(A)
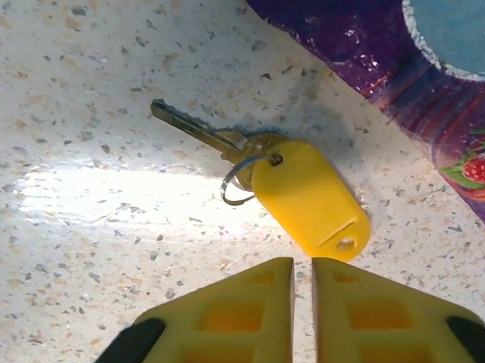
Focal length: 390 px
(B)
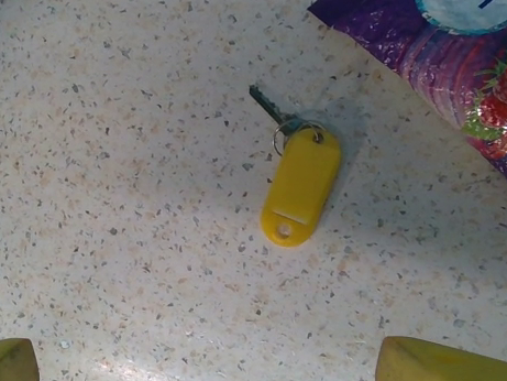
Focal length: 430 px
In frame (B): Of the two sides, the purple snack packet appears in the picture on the right.
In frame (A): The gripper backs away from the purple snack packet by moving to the left.
